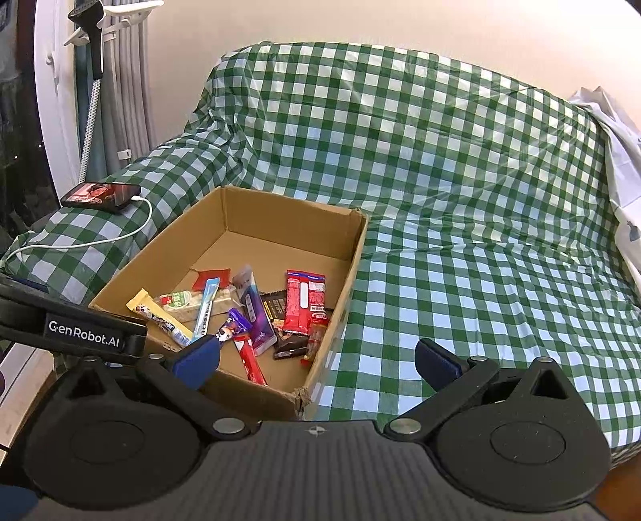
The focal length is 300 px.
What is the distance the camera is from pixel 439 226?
69.7cm

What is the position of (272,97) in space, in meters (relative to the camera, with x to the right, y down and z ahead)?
(-0.118, -0.449, 0.695)

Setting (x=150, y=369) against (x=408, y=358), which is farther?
(x=408, y=358)

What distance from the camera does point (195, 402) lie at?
0.07 meters

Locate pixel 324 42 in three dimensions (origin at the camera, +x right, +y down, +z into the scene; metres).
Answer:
(0.019, -0.600, 0.635)

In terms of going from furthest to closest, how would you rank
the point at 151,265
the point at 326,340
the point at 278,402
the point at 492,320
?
the point at 492,320 > the point at 151,265 > the point at 326,340 > the point at 278,402

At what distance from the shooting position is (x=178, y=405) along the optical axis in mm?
63

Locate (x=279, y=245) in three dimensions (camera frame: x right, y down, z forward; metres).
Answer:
(-0.072, -0.043, 0.567)

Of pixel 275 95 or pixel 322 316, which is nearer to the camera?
pixel 322 316

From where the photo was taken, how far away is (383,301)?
0.51 metres

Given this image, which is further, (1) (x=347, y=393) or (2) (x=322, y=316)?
(2) (x=322, y=316)

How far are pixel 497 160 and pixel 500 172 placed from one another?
3.4 cm

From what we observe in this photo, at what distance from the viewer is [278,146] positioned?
74.3cm

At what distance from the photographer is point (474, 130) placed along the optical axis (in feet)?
2.10

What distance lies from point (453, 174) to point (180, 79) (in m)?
0.97

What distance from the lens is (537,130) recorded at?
59.8 centimetres

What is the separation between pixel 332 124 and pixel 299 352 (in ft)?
1.90

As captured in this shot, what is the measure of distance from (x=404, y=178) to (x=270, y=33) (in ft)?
2.00

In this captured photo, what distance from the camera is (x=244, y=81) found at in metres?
0.68

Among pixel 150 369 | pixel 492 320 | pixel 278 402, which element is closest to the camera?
pixel 150 369

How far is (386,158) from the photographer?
71.2 cm

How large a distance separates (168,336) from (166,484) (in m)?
0.39

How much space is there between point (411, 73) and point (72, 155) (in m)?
1.19
